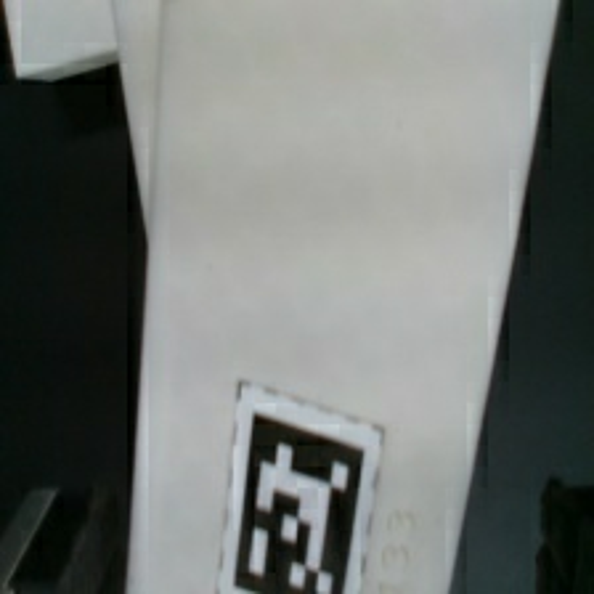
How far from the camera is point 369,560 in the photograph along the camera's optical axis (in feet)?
0.249

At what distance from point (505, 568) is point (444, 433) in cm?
22.9

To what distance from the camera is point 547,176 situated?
0.754 feet

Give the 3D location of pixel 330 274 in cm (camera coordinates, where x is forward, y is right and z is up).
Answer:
(6.9, 0.5, 0.2)

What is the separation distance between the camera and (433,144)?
0.066 m

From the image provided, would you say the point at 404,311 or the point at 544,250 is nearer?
the point at 404,311

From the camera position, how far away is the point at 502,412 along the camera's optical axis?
24.8cm

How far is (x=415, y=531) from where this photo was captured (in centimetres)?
7.5

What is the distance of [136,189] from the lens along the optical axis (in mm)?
227

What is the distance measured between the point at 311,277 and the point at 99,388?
0.212 meters

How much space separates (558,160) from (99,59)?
240mm

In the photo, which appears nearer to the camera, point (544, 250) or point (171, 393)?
point (171, 393)

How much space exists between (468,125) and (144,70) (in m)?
0.065

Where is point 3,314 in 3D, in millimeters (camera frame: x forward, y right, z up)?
(234, -166, -7)

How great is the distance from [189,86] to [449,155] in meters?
0.041

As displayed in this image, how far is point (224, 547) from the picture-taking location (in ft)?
0.250

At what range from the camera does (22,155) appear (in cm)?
22.3

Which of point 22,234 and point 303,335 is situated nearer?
point 303,335

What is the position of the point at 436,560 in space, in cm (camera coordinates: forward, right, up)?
(7.6, 2.4, -2.7)

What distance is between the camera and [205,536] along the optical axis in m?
0.076
